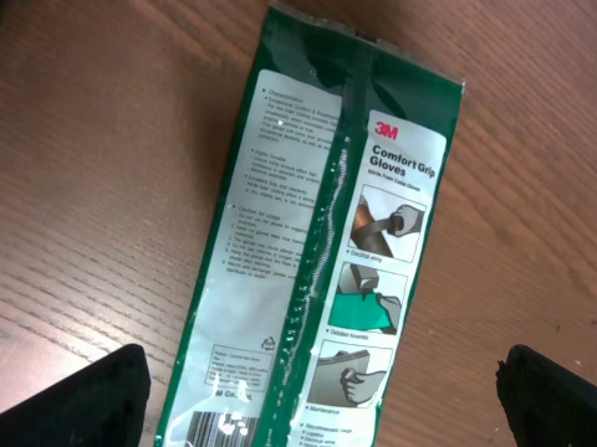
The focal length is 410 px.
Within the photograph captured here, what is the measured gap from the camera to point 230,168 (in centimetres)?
23.3

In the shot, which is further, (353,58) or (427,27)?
(427,27)

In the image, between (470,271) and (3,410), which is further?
(470,271)

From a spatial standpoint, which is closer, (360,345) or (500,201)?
(360,345)

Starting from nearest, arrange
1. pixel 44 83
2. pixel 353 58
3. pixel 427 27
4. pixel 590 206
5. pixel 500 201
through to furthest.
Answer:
pixel 44 83
pixel 353 58
pixel 427 27
pixel 500 201
pixel 590 206

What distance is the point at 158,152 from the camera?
0.229 meters

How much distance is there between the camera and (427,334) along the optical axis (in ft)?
0.911

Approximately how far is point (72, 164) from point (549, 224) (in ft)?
1.063

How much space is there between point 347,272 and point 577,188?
0.210 m

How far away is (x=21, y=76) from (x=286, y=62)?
137 mm

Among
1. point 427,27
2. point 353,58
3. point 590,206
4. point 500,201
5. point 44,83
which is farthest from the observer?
point 590,206

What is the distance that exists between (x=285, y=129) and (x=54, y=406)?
18.9 cm

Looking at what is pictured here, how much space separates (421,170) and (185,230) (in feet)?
0.486

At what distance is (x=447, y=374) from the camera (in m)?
0.283

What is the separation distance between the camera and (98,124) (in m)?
0.222

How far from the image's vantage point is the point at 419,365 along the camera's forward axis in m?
0.277

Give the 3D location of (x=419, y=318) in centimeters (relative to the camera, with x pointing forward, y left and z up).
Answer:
(27.6, -8.5, -6.6)

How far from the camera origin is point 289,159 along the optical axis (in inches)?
9.24

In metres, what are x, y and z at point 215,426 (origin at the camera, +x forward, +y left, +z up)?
(0.229, 0.046, -0.114)

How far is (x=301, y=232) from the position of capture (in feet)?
0.778

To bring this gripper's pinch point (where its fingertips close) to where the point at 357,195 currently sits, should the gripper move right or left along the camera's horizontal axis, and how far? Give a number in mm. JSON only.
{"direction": "right", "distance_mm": 30}

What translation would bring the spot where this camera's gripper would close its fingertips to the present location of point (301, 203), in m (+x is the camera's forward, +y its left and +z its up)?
(0.142, 0.003, 0.046)

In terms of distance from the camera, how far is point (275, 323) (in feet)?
0.770

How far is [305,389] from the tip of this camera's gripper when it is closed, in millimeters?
156

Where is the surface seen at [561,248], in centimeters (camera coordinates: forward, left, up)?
(30.3, -20.7, -2.0)

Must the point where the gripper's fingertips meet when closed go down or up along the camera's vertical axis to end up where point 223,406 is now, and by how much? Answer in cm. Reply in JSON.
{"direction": "down", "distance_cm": 7.0}

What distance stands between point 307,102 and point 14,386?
0.220 metres
